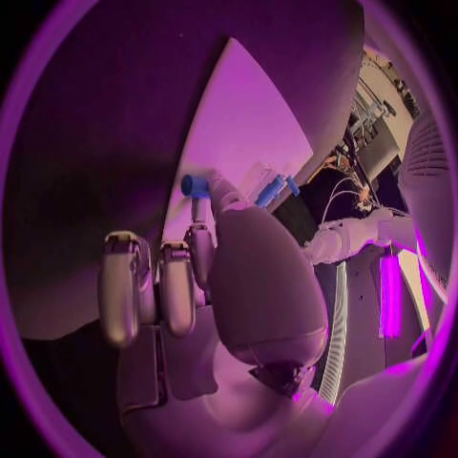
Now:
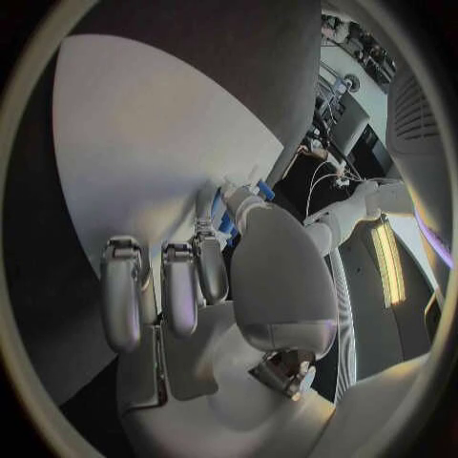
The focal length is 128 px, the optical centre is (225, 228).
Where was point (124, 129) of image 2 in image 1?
[234, 109]
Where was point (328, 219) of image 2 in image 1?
[341, 231]
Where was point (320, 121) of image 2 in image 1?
[350, 139]
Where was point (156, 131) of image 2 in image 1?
[247, 118]
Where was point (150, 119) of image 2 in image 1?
[247, 110]
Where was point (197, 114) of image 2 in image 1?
[268, 115]
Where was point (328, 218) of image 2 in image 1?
[341, 230]
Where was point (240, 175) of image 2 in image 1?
[277, 165]
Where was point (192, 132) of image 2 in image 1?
[262, 125]
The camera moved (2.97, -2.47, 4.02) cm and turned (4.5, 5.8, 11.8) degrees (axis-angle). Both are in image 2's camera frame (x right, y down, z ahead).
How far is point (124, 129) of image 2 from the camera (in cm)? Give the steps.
In image 1: (234, 109)
Lens distortion: too large to triangulate
Depth by eye ≈ 4.0 cm
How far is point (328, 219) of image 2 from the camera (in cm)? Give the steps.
In image 1: (341, 231)
Lens distortion: too large to triangulate
Depth by eye ≈ 31.4 cm
